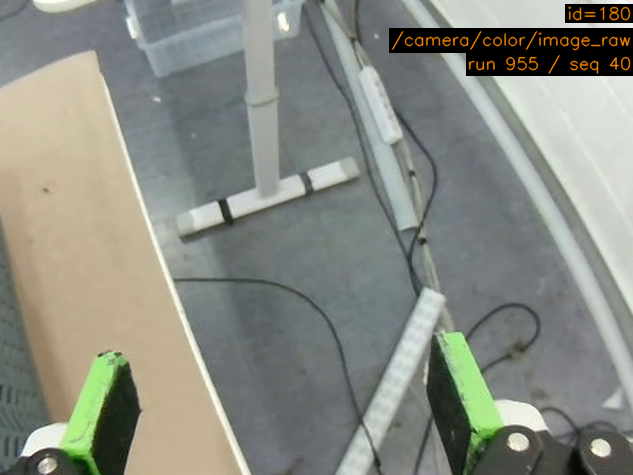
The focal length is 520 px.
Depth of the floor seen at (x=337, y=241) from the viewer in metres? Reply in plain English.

Somewhere near 1.35 m.

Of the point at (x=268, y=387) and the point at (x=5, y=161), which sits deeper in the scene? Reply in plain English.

Looks like the point at (x=268, y=387).

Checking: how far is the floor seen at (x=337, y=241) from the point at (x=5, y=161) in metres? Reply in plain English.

Close to 1.01 m.

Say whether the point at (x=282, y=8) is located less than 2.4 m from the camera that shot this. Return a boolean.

True

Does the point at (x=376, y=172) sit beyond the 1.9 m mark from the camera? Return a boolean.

False

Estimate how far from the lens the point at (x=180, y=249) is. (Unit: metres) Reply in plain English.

I'd estimate 1.33 m.

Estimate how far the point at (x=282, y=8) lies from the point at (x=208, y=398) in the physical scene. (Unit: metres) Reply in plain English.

Estimated: 1.43 m.

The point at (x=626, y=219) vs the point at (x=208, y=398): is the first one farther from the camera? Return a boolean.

True

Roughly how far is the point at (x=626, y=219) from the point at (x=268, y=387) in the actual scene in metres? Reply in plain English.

Roughly 0.97 m.

